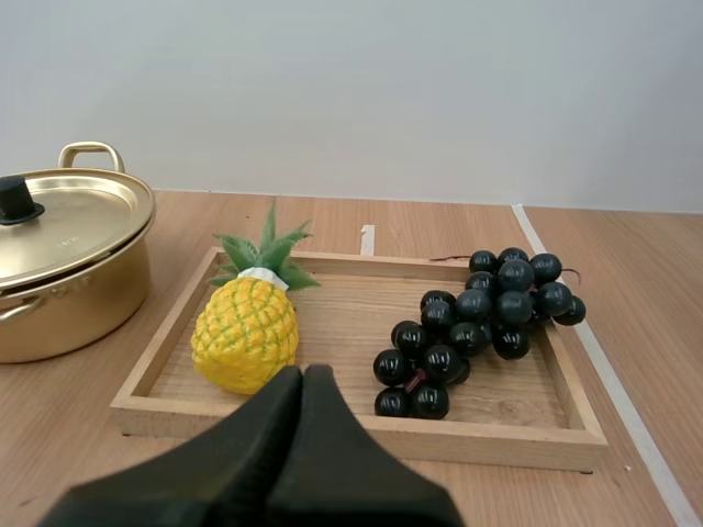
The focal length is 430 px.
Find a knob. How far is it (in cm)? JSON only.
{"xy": [18, 208], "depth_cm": 27.9}
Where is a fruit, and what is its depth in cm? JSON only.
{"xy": [245, 335], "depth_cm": 22.2}
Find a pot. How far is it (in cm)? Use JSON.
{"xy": [74, 262], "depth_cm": 24.9}
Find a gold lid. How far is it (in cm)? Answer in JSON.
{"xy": [96, 209], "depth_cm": 30.9}
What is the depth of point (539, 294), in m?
0.268
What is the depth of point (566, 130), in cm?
43.2
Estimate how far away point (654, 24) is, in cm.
37.6
